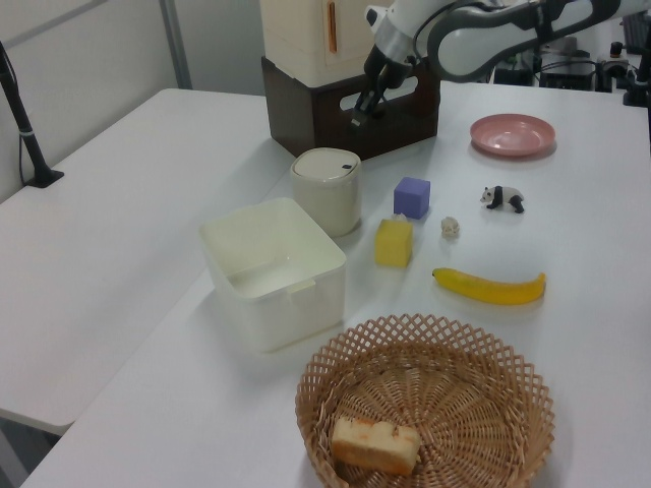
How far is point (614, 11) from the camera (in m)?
0.82
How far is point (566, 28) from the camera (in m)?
0.84
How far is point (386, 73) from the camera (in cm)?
103.4
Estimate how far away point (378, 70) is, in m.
1.04
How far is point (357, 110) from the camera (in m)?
1.07
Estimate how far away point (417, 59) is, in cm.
101.5
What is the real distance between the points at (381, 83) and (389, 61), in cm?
4.0
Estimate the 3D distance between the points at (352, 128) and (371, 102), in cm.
8.6
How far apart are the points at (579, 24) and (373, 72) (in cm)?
33.5
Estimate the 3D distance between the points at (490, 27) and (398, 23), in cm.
17.0
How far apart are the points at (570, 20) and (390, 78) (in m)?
0.30
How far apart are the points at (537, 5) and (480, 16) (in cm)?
7.7
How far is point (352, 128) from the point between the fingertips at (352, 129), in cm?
1.6
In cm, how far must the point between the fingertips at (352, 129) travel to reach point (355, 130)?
1.9
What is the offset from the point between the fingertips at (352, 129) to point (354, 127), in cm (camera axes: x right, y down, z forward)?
0.3, 0.0, -2.1
